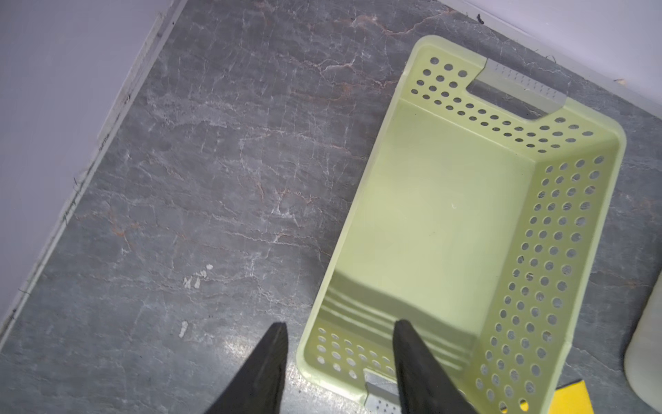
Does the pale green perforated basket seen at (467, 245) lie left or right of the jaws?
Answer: Right.
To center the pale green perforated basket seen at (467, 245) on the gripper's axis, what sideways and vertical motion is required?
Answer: 16.2 cm right and 7.9 cm down.
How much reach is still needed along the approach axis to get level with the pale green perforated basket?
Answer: Roughly 16.6 cm.
